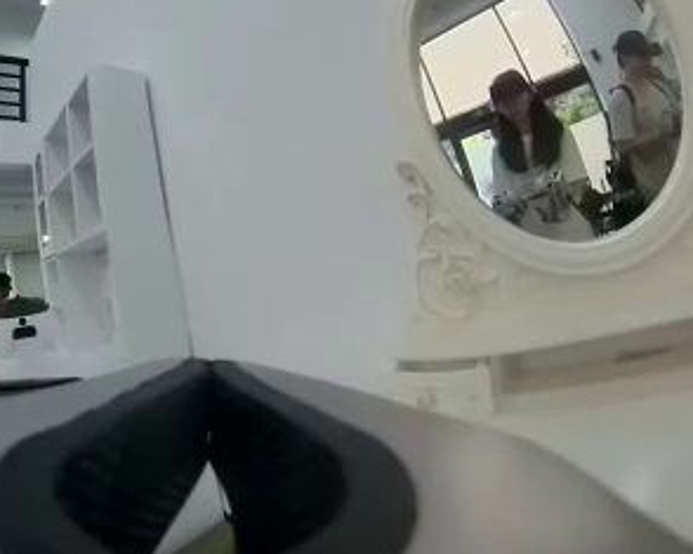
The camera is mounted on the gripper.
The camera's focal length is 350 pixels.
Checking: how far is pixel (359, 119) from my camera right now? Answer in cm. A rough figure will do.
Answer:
76 cm
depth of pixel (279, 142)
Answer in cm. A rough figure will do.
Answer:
88 cm
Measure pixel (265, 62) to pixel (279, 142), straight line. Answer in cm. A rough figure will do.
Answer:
24 cm
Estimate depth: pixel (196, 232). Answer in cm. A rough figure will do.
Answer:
110 cm
